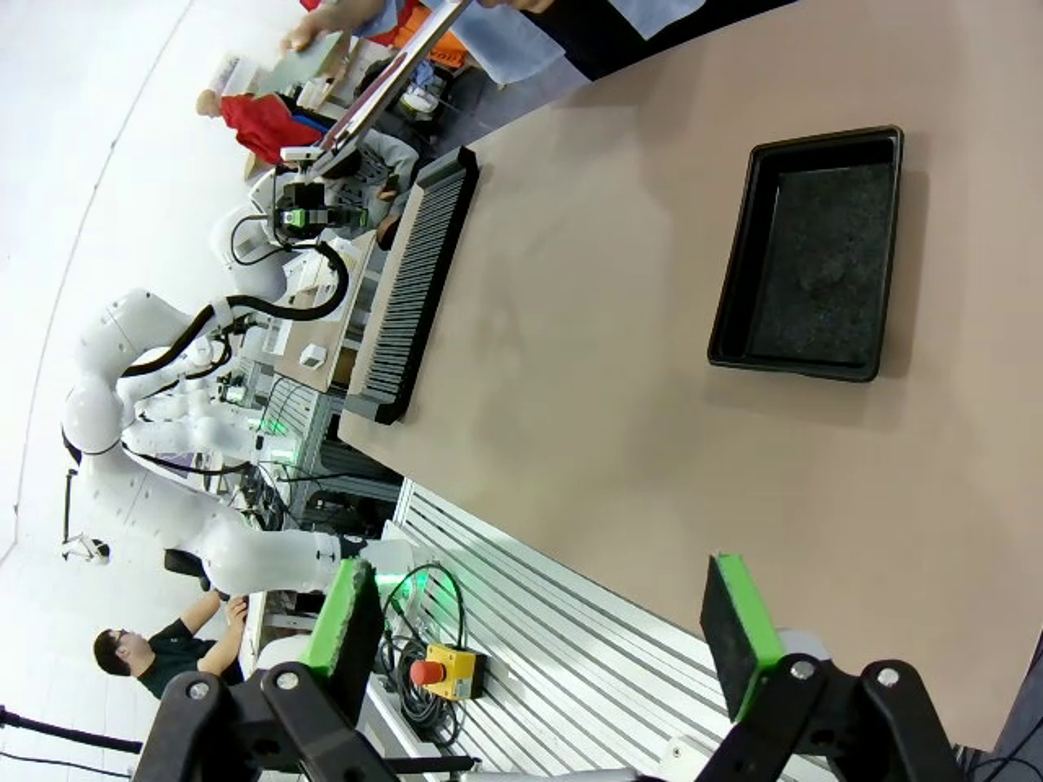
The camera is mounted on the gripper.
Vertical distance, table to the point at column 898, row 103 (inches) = 0
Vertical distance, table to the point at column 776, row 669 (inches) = 11
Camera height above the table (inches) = 14
